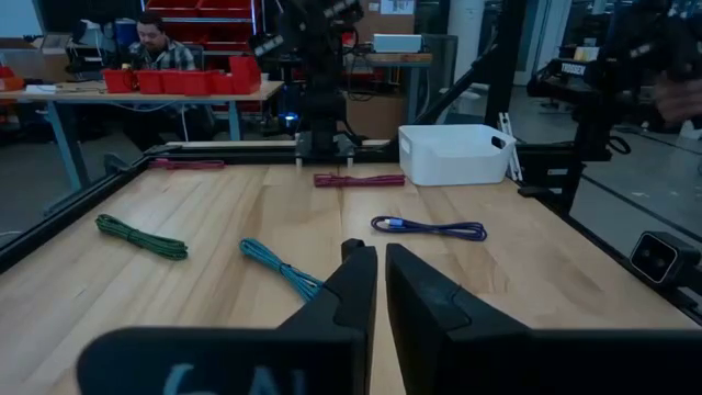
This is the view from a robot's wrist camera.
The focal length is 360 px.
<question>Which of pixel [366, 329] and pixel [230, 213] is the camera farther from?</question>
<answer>pixel [230, 213]</answer>
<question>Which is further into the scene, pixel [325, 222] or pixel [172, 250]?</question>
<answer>pixel [325, 222]</answer>
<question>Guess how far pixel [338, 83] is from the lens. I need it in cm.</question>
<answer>70.2 centimeters</answer>
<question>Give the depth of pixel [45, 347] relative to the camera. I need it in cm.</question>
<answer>30.2 centimeters</answer>
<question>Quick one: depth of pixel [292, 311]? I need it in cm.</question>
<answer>34.8 centimeters</answer>
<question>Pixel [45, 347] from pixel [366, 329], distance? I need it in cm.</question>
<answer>37.5 centimeters</answer>
